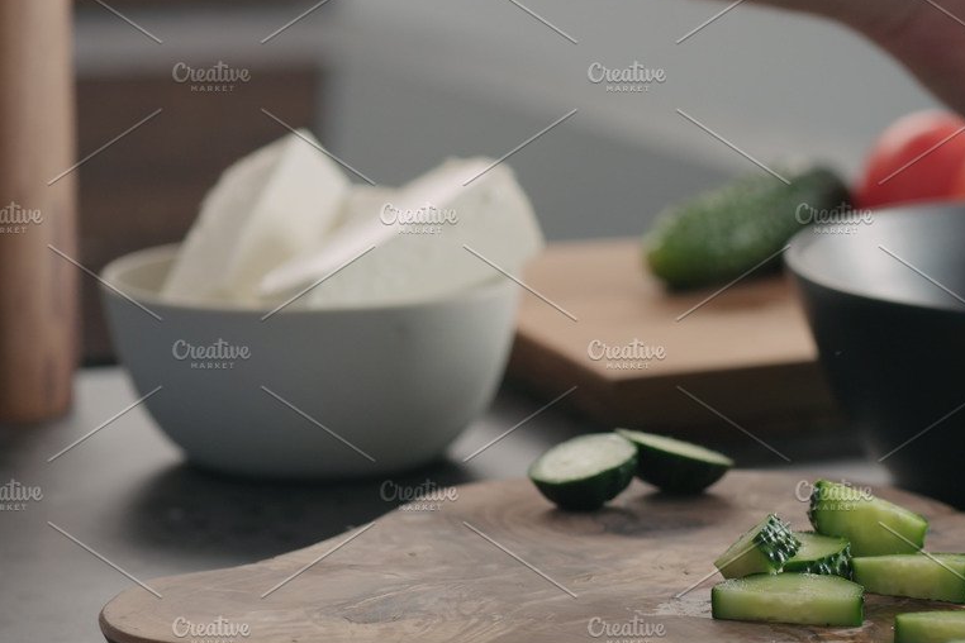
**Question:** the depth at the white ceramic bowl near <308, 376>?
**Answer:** Roughly 92.5 centimetres.

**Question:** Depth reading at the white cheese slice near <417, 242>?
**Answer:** Roughly 95.2 centimetres.

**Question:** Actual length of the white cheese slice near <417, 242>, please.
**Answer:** Roughly 8.5 centimetres.

